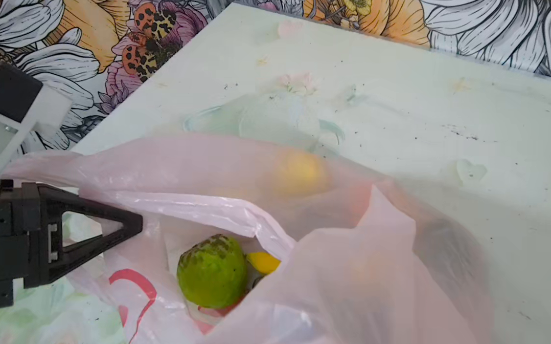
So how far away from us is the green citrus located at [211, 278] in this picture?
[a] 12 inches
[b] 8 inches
[a] 12 inches
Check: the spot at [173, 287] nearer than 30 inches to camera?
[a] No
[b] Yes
[b] Yes
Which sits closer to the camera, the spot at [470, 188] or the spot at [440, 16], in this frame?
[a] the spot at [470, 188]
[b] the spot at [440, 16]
[a] the spot at [470, 188]
